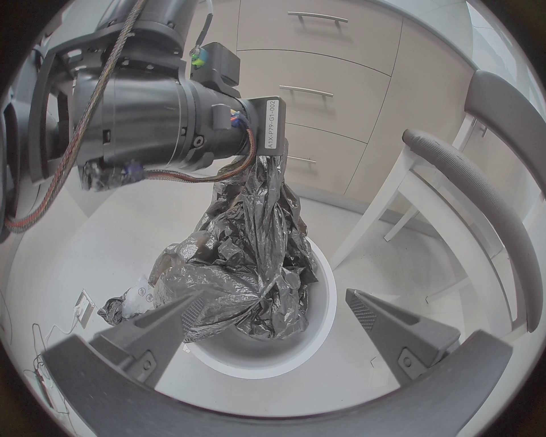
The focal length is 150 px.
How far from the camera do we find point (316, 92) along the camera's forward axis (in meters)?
0.318

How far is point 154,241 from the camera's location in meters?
0.462

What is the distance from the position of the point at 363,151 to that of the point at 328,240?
347mm

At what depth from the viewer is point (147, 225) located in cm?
50.8

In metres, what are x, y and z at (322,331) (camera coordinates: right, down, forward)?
(0.061, 0.140, 0.150)

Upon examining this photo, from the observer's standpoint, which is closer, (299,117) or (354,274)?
(299,117)

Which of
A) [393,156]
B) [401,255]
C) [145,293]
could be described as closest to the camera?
[145,293]

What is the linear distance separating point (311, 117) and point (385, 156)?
11.16 inches

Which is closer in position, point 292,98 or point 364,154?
point 292,98

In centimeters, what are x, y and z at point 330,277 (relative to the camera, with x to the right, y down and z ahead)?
(8.5, 8.7, 20.1)

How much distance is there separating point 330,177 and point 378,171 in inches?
7.25

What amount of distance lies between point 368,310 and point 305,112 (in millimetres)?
499

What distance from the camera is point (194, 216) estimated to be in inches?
22.30

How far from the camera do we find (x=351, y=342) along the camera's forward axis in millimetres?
311

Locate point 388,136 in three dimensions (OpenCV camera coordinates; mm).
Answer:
(365, -261, 354)

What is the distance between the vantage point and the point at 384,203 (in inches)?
8.84

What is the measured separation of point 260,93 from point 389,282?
0.794 metres

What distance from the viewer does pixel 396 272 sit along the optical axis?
18.34 inches

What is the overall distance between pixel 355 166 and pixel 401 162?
12.58 inches

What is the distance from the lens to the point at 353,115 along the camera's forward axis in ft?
1.148

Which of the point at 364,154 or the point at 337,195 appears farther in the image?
the point at 337,195

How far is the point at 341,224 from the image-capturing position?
60.9 cm

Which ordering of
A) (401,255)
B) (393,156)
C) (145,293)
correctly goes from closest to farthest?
(145,293) < (393,156) < (401,255)
